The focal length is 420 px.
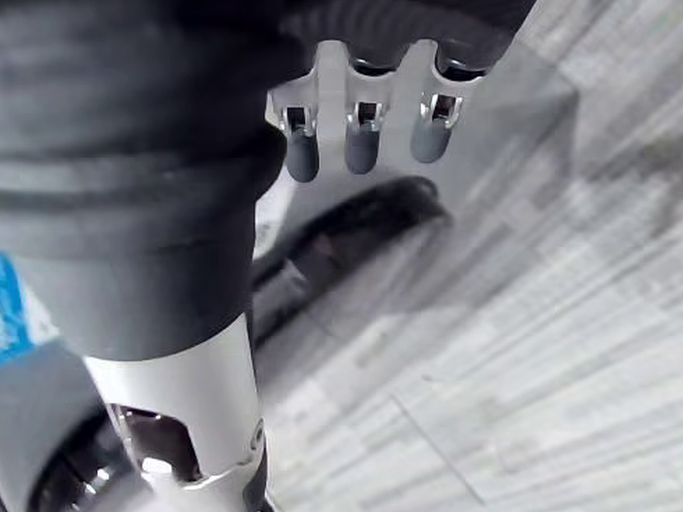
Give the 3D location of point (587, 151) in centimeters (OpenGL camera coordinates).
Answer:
(34.0, 14.5, -56.0)

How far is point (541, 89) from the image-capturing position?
57.0 centimetres

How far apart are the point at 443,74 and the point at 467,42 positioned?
0.04m

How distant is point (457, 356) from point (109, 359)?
833 mm

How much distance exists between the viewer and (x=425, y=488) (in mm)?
1025

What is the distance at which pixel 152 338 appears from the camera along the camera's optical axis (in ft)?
0.21

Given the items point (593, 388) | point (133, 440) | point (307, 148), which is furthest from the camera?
point (593, 388)

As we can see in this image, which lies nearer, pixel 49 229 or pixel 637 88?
pixel 49 229

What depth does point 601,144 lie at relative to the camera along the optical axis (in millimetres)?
547

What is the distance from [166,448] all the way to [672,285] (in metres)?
0.68

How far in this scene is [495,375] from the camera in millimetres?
787

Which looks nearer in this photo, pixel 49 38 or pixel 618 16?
pixel 49 38

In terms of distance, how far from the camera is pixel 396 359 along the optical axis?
94.8 cm

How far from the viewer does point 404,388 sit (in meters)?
0.96

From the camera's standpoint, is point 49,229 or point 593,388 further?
point 593,388

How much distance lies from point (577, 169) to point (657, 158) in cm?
9.3

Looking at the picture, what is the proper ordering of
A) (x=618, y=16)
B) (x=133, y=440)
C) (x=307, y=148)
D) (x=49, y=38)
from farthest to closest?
(x=618, y=16)
(x=307, y=148)
(x=133, y=440)
(x=49, y=38)

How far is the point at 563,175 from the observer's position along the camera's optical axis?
59.0 centimetres

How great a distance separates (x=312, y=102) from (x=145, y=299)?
109 mm

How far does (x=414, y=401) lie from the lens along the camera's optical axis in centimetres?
95.4

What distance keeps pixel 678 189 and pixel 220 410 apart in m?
0.63

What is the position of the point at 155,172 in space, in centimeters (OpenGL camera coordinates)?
(-2.2, 1.0, -5.1)

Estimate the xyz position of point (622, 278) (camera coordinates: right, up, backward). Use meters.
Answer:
(0.404, -0.032, -0.586)
